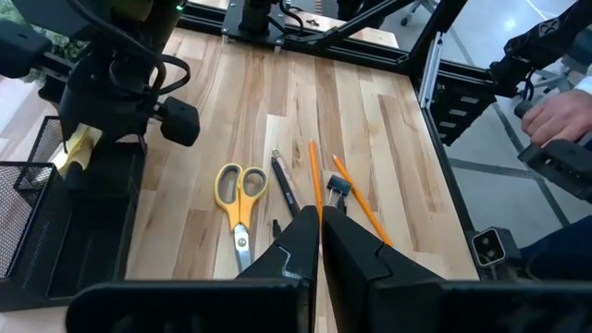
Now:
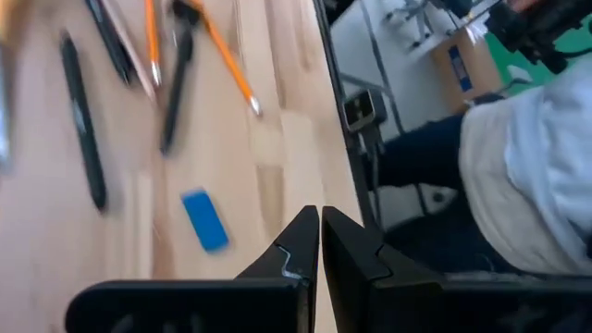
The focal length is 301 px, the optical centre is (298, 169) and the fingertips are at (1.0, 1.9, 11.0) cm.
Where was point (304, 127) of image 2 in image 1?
[437, 265]
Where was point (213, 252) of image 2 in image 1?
out of view
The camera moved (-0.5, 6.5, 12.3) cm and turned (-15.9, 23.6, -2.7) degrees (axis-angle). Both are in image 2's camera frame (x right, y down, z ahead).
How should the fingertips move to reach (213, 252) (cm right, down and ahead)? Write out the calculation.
In image 1: out of view, so can't triangulate
Depth ≈ 24.7 cm
Right of the camera = (x - centre x) · depth / focal length = (213 - 298) · 24.7 / 301 = -7.0 cm
Down from the camera = (y - centre y) · depth / focal length = (252 - 169) · 24.7 / 301 = 6.8 cm
Offset = (right, down, depth) - fingertips = (-7.0, 6.8, 24.7) - (1.0, 1.9, 11.0) = (-8.0, 4.9, 13.7) cm
Between the fingers? no
